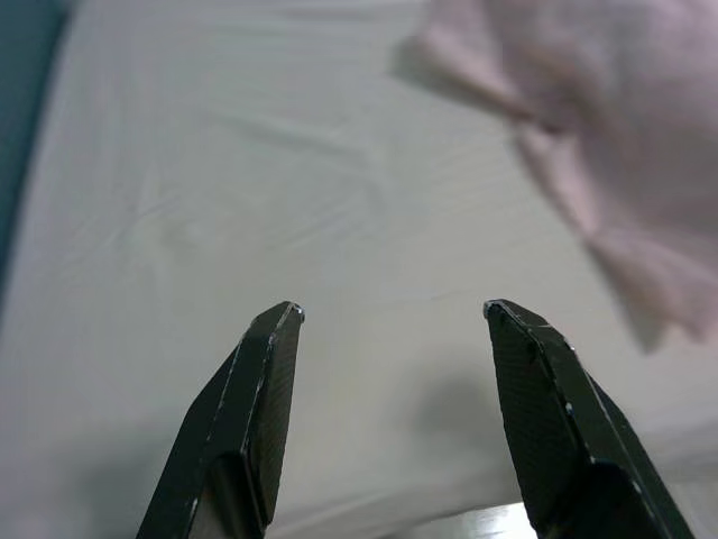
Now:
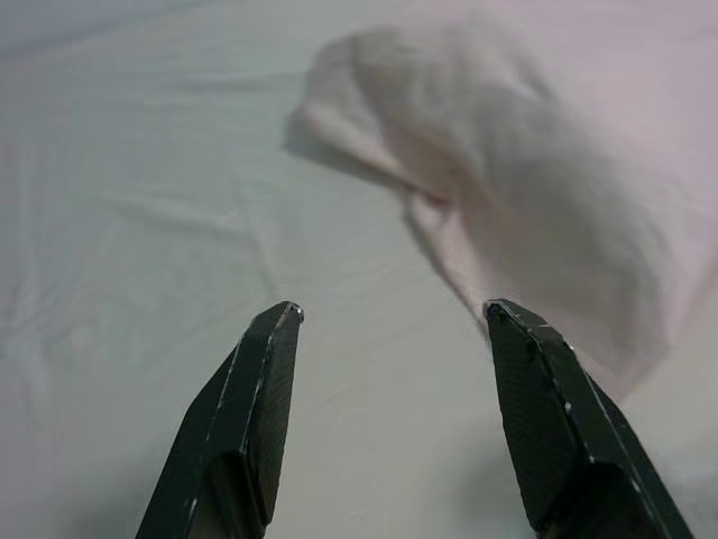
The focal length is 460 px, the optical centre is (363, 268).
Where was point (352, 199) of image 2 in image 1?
[460, 125]
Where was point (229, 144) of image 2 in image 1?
[336, 69]
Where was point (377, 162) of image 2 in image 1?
[490, 89]
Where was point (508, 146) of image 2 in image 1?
[645, 66]
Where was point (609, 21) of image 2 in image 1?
out of view
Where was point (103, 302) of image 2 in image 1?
[217, 202]
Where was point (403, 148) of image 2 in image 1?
[520, 75]
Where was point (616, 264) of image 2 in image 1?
out of view
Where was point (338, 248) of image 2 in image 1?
[444, 169]
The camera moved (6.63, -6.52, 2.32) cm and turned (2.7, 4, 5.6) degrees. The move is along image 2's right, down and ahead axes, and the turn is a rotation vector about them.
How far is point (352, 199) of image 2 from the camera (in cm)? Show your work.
Match in image 1: (460, 125)
Lens distortion: small
With the camera's turn undone = (460, 125) rotated by (-2.7, -4, -5.6) degrees = (413, 143)
Disparity in x = 413 - 352 = 61 px
Pixels from centre = 413 - 363 = 50 px
Depth = (focal length × move right - pixels from centre × move ahead) / disparity = (460 × 6.63 - 50 × 2.32) / 61 = (3049.8 - 116) / 61 = 2933.8 / 61 = 48.1 cm
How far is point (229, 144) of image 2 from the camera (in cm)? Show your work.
Match in image 1: (336, 69)
Lens distortion: small
With the camera's turn undone = (336, 69) rotated by (-2.7, -4, -5.6) degrees = (286, 98)
Disparity in x = 286 - 229 = 57 px
Pixels from centre = 286 - 363 = -77 px
Depth = (focal length × move right - pixels from centre × move ahead) / disparity = (460 × 6.63 - (-77) × 2.32) / 57 = (3049.8 - (-178.64)) / 57 = 3228.44 / 57 = 56.6 cm
